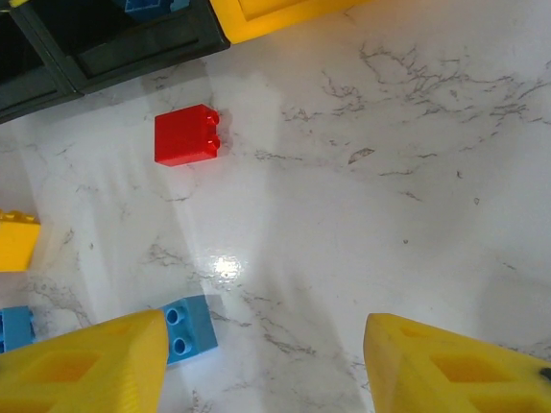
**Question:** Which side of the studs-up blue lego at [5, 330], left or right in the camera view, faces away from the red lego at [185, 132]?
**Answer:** Left

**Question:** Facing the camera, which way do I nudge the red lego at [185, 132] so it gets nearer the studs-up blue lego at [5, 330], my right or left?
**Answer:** Right

